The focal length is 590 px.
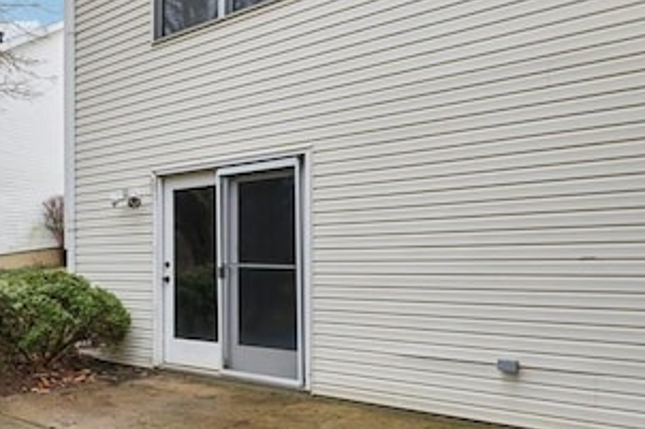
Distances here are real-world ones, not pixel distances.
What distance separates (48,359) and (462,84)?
4.84m

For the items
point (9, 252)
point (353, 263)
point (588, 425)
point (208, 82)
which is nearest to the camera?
point (588, 425)

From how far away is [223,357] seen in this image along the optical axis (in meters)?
5.88

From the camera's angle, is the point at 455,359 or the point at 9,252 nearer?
the point at 455,359

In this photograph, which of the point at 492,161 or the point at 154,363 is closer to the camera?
the point at 492,161

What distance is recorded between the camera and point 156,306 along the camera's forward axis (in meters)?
6.36

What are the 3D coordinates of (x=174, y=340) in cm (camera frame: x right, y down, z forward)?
(-166, 139, 627)

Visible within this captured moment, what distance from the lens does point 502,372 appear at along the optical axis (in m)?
4.51

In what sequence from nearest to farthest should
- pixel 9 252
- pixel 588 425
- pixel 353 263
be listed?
1. pixel 588 425
2. pixel 353 263
3. pixel 9 252

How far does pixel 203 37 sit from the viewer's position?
20.4 ft

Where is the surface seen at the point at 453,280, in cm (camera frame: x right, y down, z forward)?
(97, 52, 476)

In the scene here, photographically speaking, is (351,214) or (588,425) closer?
(588,425)

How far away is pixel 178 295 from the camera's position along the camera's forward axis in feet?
20.7

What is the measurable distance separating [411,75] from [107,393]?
12.7 ft

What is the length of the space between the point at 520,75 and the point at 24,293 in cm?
484

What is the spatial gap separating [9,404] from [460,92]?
178 inches

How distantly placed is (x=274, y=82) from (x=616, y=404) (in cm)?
379

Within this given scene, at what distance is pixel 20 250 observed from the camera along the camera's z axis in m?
13.2

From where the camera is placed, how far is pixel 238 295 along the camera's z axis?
590cm

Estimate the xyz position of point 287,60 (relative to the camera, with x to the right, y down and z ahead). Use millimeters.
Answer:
(-373, -1424, 5649)

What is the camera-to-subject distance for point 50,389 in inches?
209

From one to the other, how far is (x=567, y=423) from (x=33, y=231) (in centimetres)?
1283

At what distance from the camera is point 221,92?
19.9 feet
